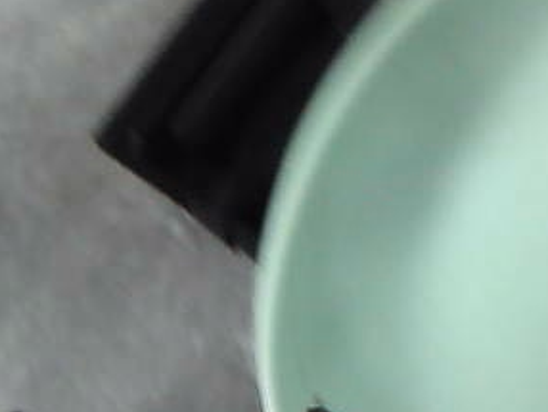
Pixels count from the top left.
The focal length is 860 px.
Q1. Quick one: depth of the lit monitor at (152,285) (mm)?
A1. I don't see a lit monitor.

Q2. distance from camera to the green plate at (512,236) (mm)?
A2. 257 mm.

